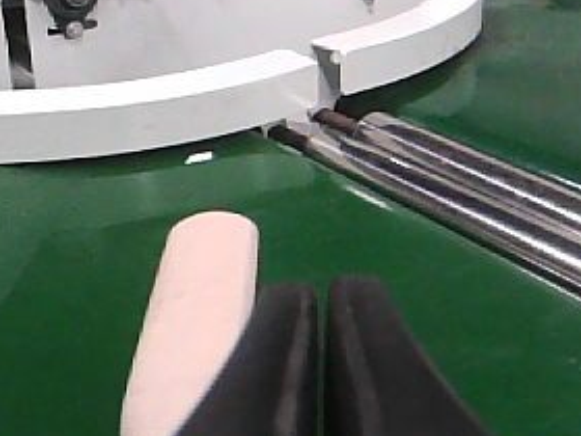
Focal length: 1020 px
> Range to the surface at (x=407, y=420)? A rough figure will do.
about 87 millimeters
> Please identify which of the surface at (x=42, y=428) and the surface at (x=347, y=208) is nearest the camera.
the surface at (x=42, y=428)
> What's the depth of the surface at (x=409, y=192) in this frame? A rough figure will do.
about 586 millimeters
> camera distance: the surface at (x=69, y=250) less than the surface at (x=36, y=403)? Answer yes or no.
no
> What is the distance between the camera and the surface at (x=301, y=214)? A rough figure will do.
about 562 millimeters
